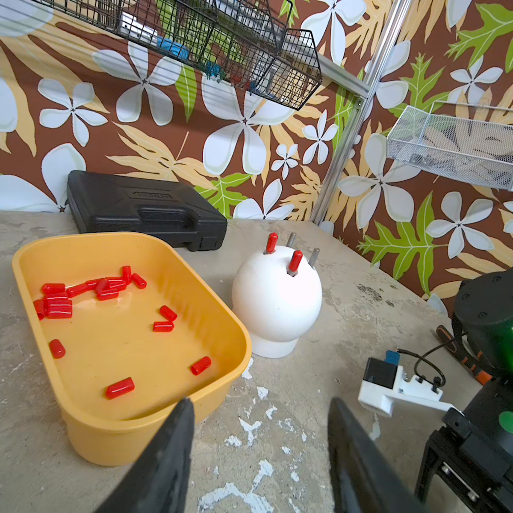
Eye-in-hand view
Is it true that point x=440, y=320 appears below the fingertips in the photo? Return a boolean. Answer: False
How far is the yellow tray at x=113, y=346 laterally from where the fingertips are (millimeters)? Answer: Left 158 mm
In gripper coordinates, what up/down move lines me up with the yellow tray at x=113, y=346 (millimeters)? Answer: Down 133 mm
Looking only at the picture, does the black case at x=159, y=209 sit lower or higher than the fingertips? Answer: Higher
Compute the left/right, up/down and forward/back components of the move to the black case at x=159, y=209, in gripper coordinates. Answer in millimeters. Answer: Left 175 mm; down 71 mm; forward 402 mm
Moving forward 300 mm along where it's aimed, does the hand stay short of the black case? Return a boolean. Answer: True
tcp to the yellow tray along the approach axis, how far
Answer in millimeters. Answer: Around 167 mm
